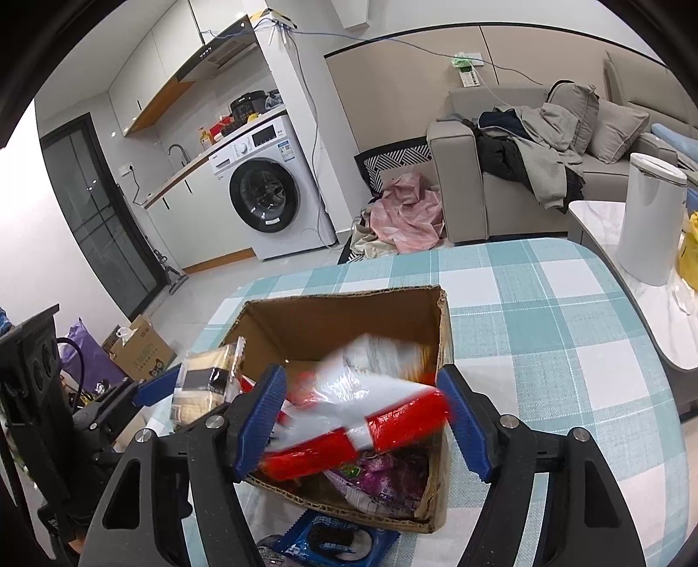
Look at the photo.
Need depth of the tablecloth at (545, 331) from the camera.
About 240 millimetres
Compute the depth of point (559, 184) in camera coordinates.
About 796 millimetres
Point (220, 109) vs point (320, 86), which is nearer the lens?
Point (320, 86)
